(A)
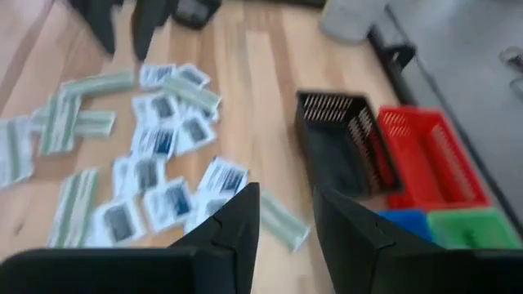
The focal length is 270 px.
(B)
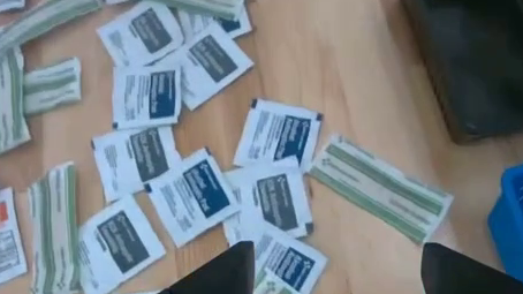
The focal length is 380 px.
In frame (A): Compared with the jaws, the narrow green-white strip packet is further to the left in the image.
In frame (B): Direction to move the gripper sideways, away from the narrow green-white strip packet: left.
